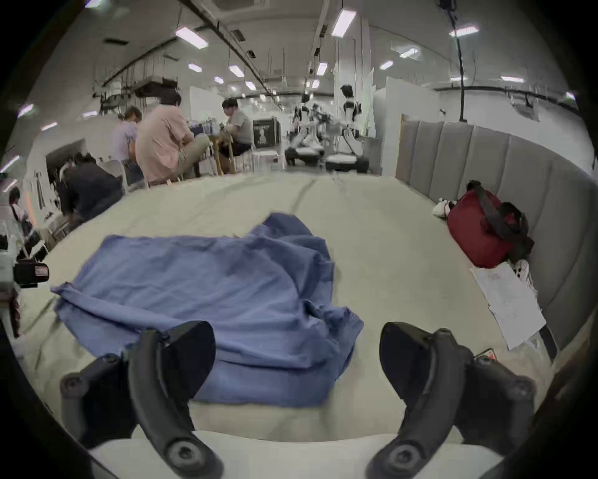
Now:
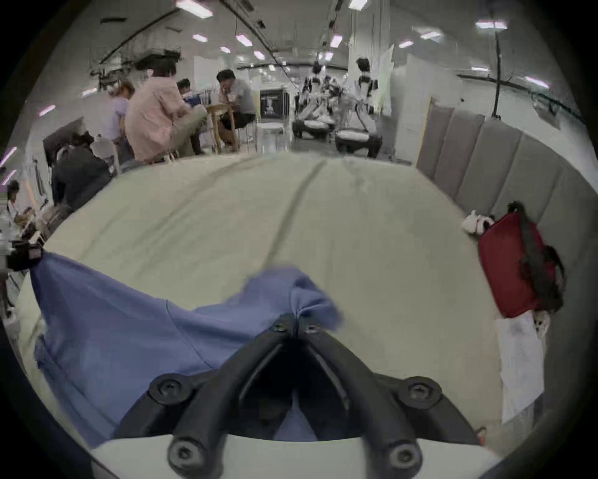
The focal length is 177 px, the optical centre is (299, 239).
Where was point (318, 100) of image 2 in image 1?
[308, 128]
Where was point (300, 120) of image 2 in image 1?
[292, 148]
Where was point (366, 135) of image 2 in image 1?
[354, 157]
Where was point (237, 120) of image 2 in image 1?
[234, 149]
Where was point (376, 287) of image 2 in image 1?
[360, 246]
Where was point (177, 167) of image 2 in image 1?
[191, 185]
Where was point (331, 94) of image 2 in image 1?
[319, 122]
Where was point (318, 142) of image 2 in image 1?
[310, 167]
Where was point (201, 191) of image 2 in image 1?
[221, 200]
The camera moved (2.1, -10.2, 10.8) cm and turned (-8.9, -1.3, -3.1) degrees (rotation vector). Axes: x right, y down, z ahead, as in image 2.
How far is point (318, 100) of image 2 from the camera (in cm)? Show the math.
In image 1: (308, 128)
Lens distortion: too large to triangulate
Depth by eye ≈ 255.8 cm
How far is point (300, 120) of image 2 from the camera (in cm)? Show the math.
In image 1: (292, 148)
Lens distortion: too large to triangulate
Depth by eye ≈ 284.8 cm
